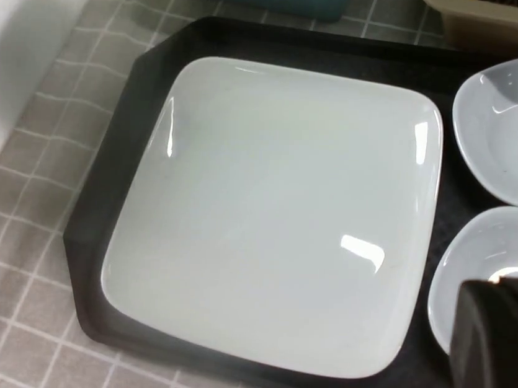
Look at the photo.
Question: For a 6.9 inches opening, is the plate @ 263,263 narrow enough? Answer yes or no.
Answer: no

Question: What depth does the camera see the plate @ 263,263 at? (Unit: inches) Reply in plain English.
Answer: It's about 17.3 inches away.

